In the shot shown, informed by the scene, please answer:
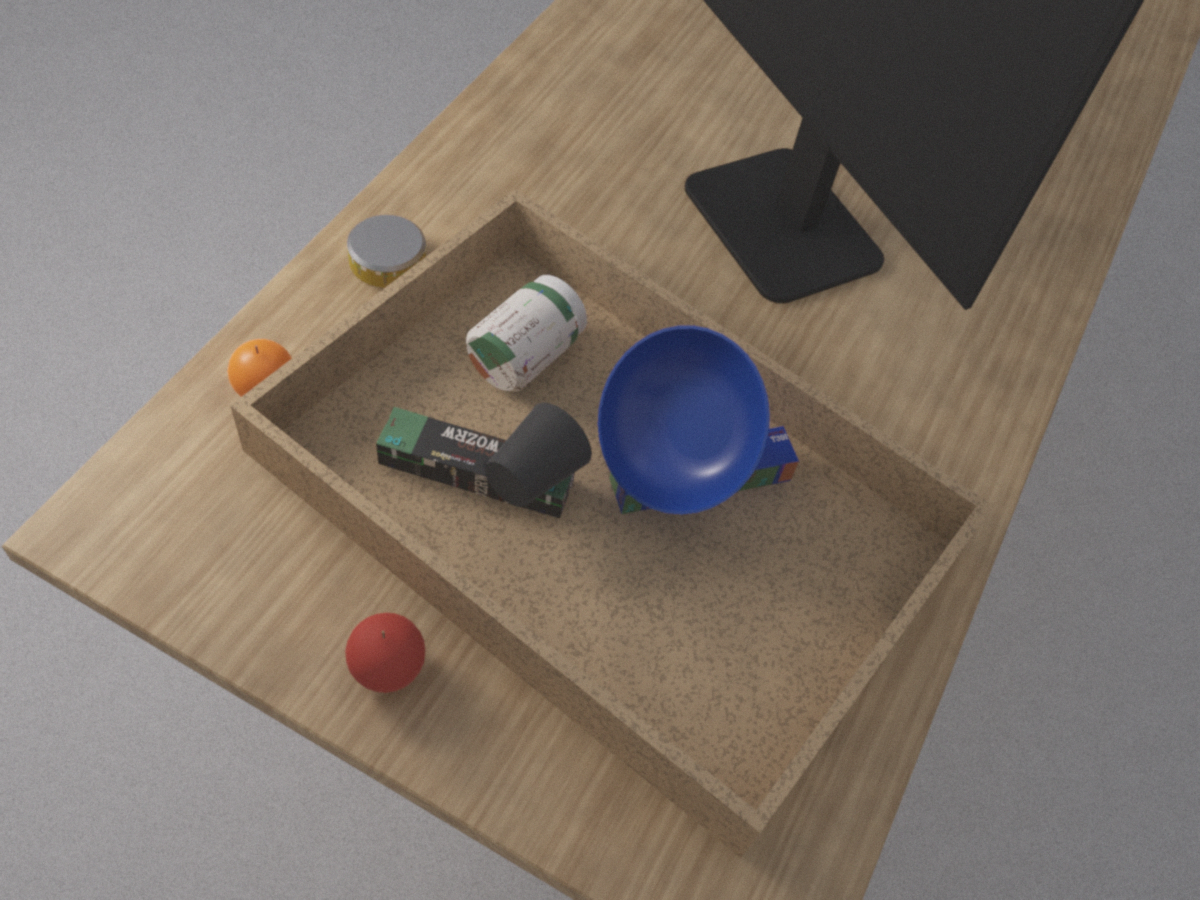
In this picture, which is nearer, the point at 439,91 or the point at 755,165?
the point at 755,165

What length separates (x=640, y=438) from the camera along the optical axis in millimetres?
1114

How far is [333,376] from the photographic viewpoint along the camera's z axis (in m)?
1.15

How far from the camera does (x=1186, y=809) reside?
1760 mm

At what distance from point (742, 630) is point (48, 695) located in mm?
1138

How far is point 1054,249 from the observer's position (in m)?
1.40

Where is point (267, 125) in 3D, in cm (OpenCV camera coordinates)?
(-69.4, -67.7, 239.0)

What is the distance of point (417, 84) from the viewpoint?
2510mm

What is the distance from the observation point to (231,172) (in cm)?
230.3

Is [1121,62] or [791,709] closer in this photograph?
[791,709]

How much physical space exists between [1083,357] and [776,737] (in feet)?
5.08

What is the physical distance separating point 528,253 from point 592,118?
0.26 meters

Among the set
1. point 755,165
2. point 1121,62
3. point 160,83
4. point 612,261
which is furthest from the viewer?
point 160,83

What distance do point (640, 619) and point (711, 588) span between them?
7.7cm

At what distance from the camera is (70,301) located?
6.829 feet

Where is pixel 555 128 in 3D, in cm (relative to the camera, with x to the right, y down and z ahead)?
(-5.5, -40.1, 142.7)

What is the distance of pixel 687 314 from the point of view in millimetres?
1178
